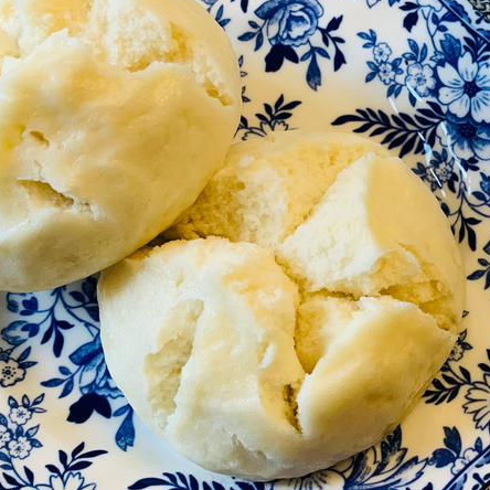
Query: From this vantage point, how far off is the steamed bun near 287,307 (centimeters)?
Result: 27.7
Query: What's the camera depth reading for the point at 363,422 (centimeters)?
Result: 27.8
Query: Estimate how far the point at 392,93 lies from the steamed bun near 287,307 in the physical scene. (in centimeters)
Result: 8.5
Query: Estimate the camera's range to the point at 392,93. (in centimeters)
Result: 33.8
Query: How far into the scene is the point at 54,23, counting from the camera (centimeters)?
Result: 28.3
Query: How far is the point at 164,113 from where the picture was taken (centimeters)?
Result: 27.7
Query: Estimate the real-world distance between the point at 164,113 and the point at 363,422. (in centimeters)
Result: 8.5
